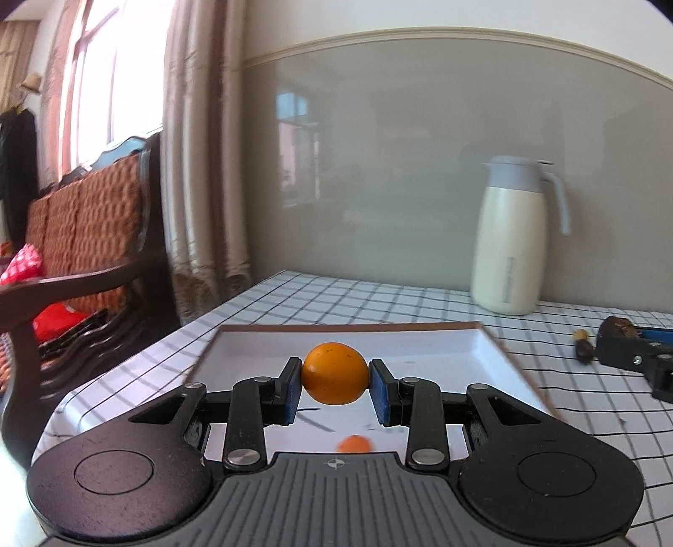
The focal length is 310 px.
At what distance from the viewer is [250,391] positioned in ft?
0.301

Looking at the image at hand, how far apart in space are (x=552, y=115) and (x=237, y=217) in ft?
2.406

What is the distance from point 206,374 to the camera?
31.0cm

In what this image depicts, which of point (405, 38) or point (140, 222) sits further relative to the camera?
point (140, 222)

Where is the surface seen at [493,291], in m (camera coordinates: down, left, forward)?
(0.001, -0.271, 0.499)

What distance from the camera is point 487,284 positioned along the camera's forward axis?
0.508 meters

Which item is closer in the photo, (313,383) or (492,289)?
(313,383)

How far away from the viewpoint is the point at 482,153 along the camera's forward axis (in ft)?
1.747

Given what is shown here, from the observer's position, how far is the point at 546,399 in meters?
0.233

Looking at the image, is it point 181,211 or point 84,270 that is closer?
point 181,211

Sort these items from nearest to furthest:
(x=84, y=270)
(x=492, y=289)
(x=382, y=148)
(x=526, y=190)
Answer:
(x=526, y=190) → (x=492, y=289) → (x=382, y=148) → (x=84, y=270)

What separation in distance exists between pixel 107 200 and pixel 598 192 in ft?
4.221

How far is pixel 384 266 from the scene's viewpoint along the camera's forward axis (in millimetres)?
680

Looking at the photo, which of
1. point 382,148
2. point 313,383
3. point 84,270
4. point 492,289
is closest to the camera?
point 313,383

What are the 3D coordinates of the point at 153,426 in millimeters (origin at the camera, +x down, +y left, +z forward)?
(35, 47, 65)

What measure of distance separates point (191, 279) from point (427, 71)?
70.4cm

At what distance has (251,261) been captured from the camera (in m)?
0.803

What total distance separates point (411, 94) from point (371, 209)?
0.881 feet

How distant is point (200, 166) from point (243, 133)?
0.533 ft

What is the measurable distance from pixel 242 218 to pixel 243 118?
26.7 centimetres

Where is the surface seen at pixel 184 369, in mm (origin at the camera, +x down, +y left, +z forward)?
(99, 192, 357)

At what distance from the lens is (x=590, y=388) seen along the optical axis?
287 mm

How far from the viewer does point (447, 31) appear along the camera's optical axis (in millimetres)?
462
